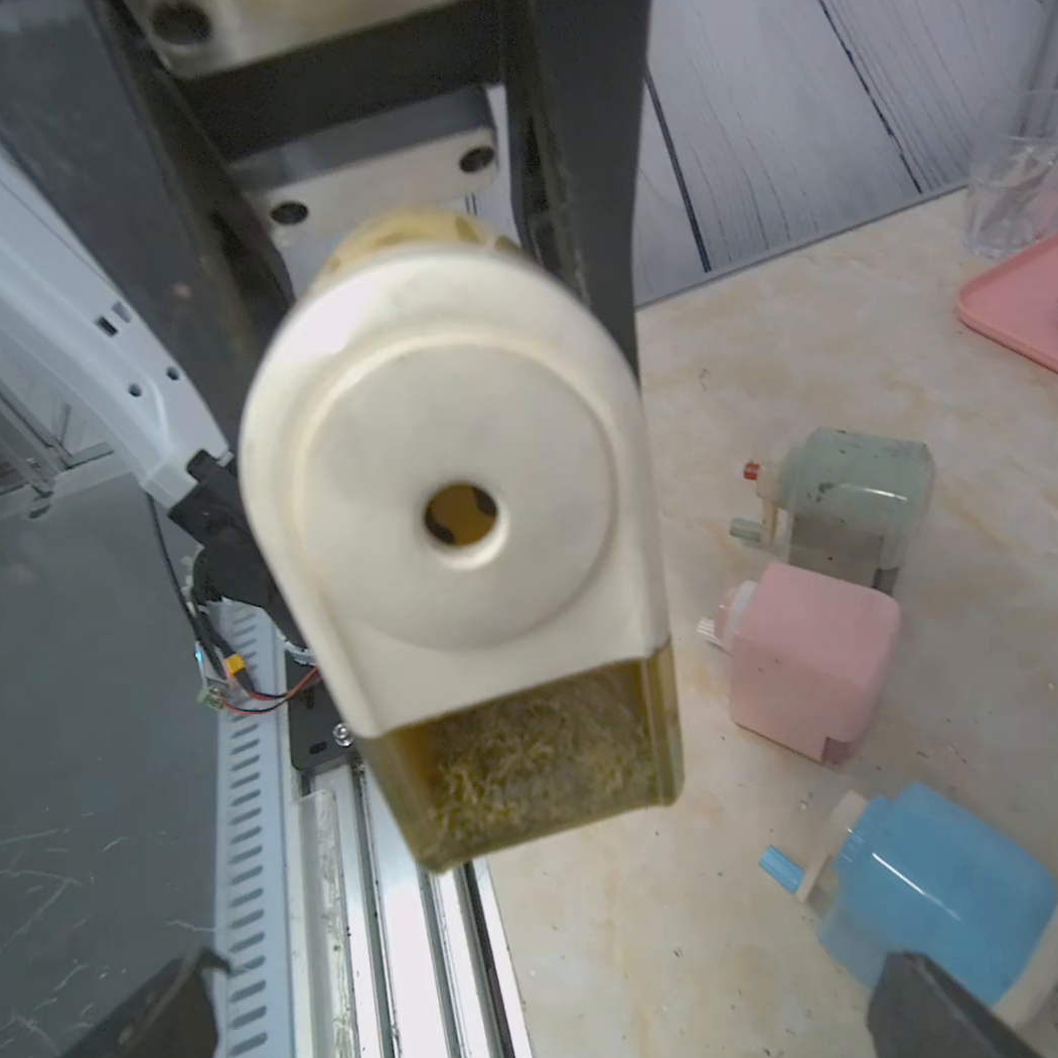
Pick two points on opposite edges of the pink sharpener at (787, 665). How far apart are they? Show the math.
Actual size ≈ 8.1 cm
Edge pixels: (767, 737), (814, 572)
Size in pixels = √((814 − 767)² + (737 − 572)²) = 172 px
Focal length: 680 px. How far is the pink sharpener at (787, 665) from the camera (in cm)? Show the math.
Depth = focal length × actual size ÷ size in pixels = 680 × 8.1 ÷ 172 = 32.0 cm
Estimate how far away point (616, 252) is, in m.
0.102
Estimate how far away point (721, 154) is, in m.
0.614
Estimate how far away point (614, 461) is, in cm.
7.8
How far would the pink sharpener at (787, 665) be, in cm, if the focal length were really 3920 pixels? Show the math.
Depth = focal length × actual size ÷ size in pixels = 3920 × 8.1 ÷ 172 = 184.6 cm
